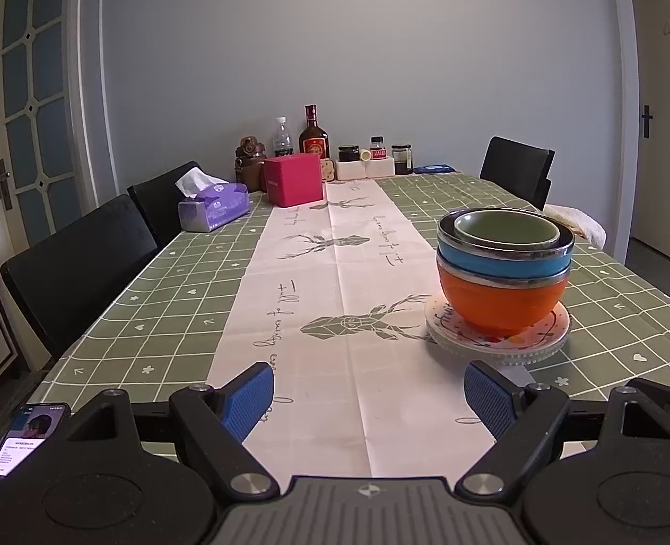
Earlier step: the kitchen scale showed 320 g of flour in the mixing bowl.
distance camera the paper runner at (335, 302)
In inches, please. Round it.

19 in

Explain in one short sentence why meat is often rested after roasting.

Resting lets the juices settle so that the meat stays moist when it's cut.

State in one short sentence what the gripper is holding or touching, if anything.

The gripper is open and isn't holding anything.

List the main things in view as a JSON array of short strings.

["stacked bowls", "plate", "table", "tablecloth", "table runner", "tissue pack", "pink box", "bottles", "jars", "chairs", "phone", "doors", "gripper"]

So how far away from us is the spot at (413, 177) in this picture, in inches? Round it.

48 in

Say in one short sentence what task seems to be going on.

The task seems to involve stacking or unstacking bowls on a table.

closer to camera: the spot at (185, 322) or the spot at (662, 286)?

the spot at (185, 322)

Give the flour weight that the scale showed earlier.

320 g

